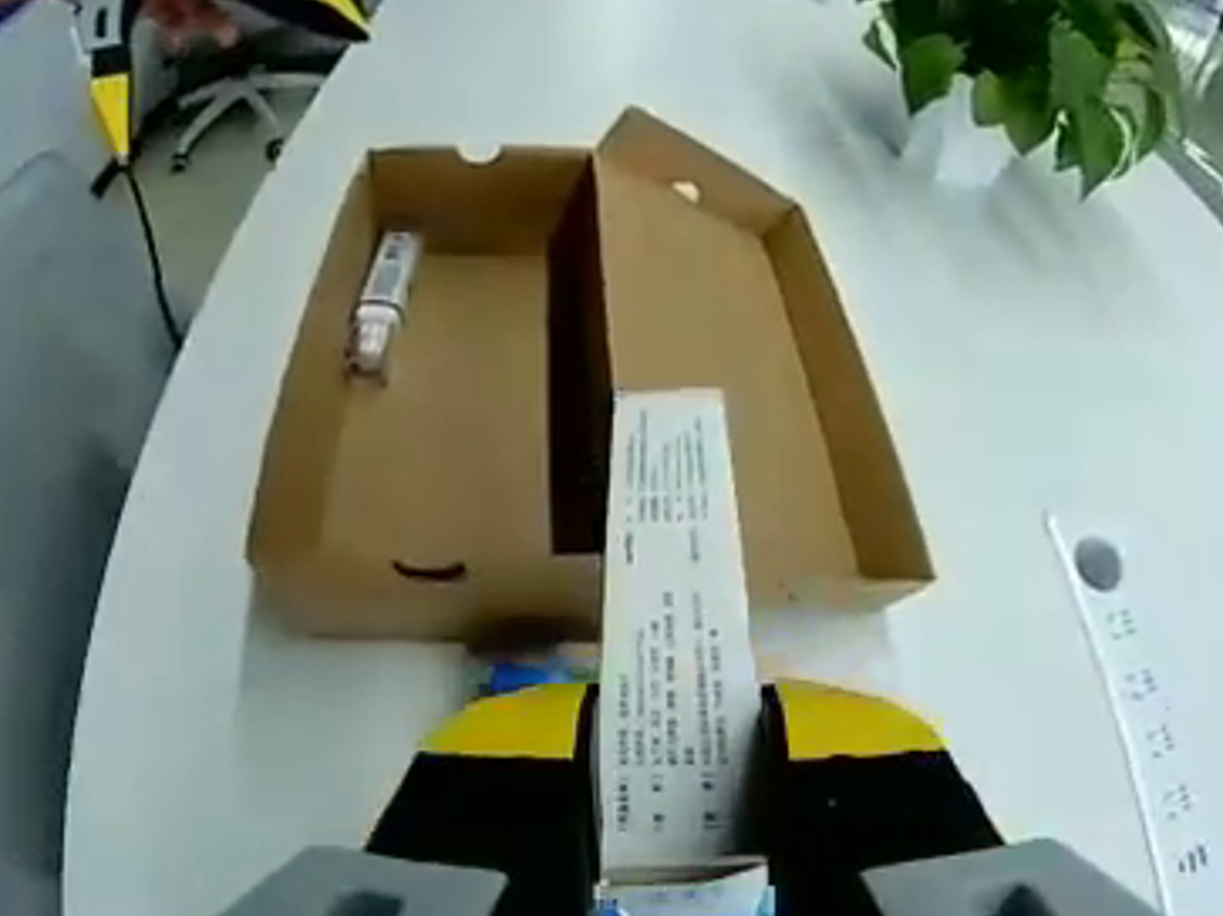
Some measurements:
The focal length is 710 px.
(1) Is it a mistake to try to cover the printed pack with a cloth cut exactly to the outline of the plant?
Solution: no
(2) Which way should I slide the picture under the crop box to centre the printed strip, right or left?
Solution: left
(3) The plant should sit in the middle of the final image. Trimming is not allowed, only adding canvas: which side, left or right?
Solution: right
(4) Which direction, left or right, in the image should the printed pack be carried to place it onto the plant?
Solution: right
(5) In a nearest-first ordering of the printed strip and the plant by distance from the camera, would placing the plant second be correct or wrong?
Solution: correct
(6) After a quarter turn clockwise, is the printed pack below or above the printed strip?
Solution: above
